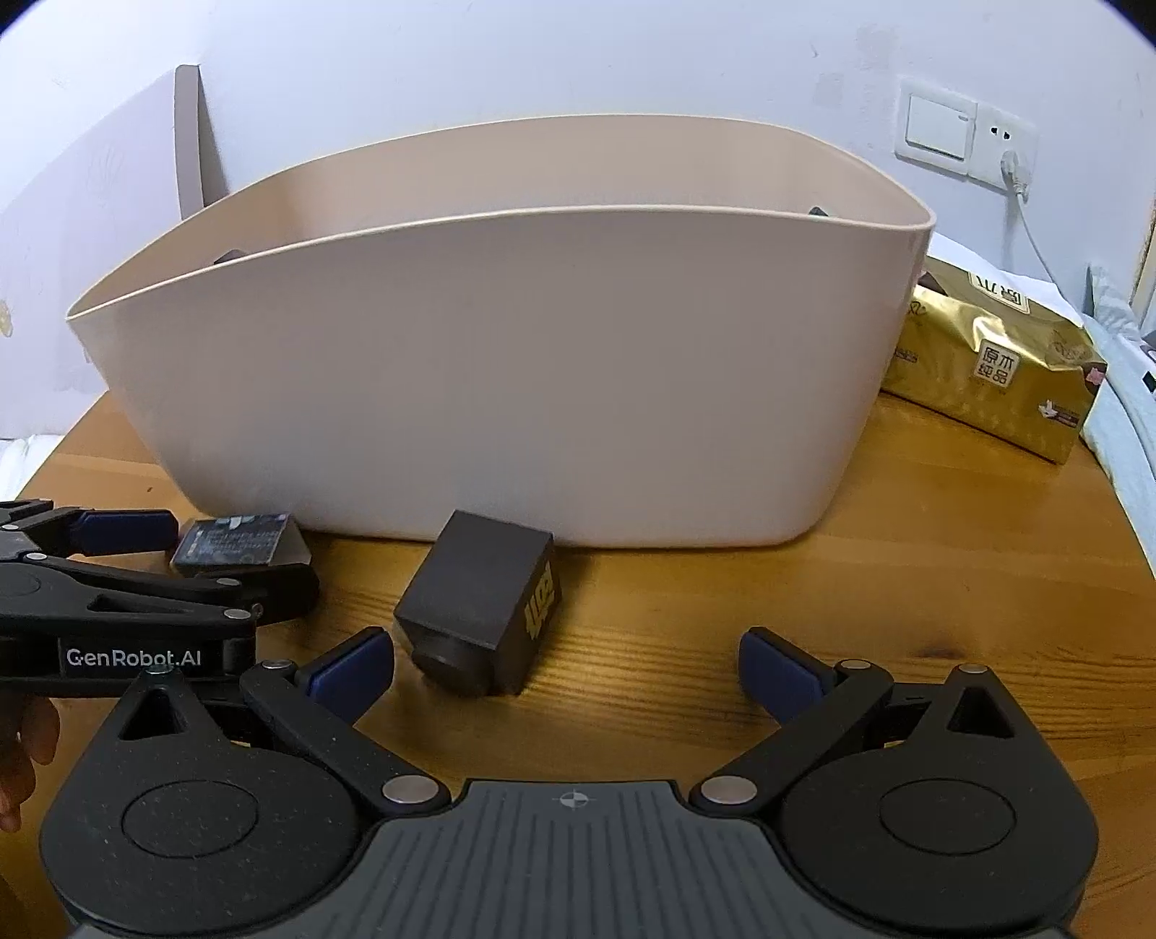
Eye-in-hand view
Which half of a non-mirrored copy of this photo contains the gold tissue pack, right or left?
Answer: right
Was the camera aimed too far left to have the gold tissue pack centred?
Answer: yes
